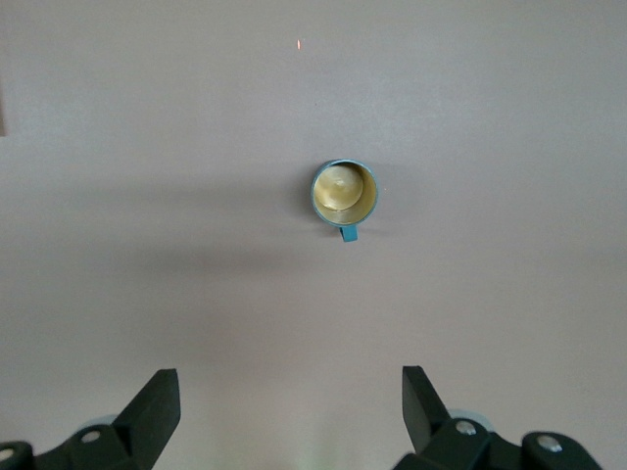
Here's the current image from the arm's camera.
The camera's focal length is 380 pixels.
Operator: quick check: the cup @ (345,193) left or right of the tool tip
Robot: Right
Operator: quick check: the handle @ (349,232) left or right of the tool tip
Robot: Right
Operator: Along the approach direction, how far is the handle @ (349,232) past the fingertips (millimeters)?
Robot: 342 mm
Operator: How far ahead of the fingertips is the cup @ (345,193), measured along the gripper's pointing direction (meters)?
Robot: 0.402 m
